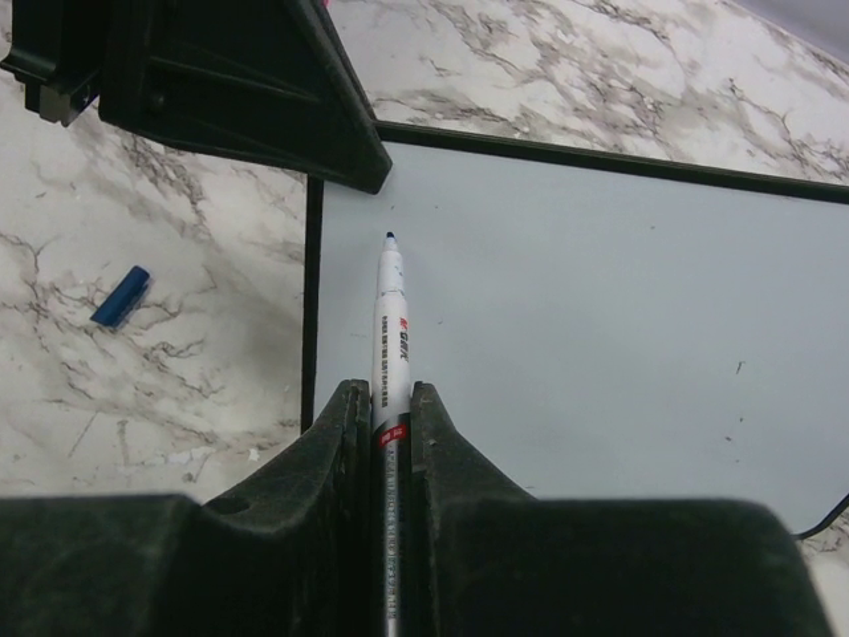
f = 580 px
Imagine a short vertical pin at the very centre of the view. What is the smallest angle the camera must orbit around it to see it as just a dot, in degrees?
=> approx. 20 deg
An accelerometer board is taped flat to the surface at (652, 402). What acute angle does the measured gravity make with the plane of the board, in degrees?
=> approx. 35 deg
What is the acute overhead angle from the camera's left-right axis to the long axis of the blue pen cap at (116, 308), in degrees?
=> approx. 59 deg
